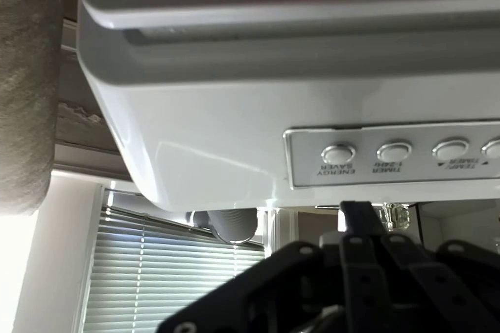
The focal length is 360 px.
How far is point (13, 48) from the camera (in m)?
0.318
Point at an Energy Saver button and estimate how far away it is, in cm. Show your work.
Pixel: (338, 154)
Opposite edges: (321, 154), (355, 154)
Apparent size = 355 - 321 = 34 px
Real size ≈ 1.6 cm
Depth = focal length * real size / apparent size = 360 * 1.6 / 34 = 16.9 cm
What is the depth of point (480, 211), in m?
1.518
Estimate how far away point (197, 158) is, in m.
0.169
